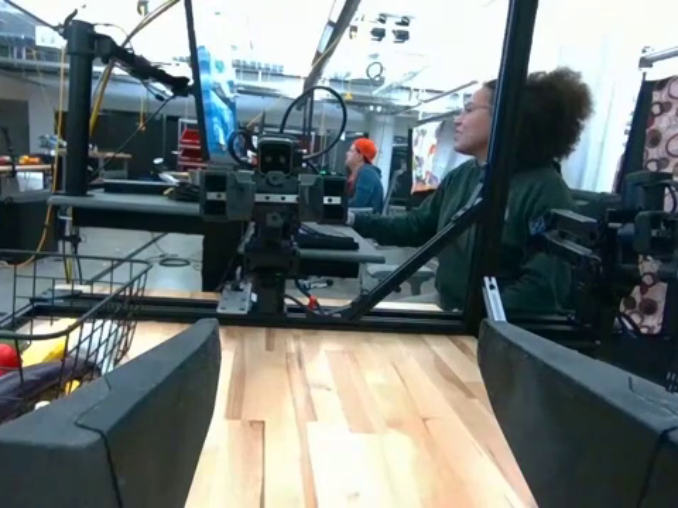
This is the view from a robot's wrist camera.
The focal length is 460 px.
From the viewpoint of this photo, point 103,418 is 2 in away.
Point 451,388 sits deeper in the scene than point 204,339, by 20 in.
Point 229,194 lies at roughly 22 in from the camera.
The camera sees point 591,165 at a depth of 152 in.
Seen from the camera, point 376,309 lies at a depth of 33 in.
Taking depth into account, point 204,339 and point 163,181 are 50 in apart.
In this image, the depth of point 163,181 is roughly 50 in.
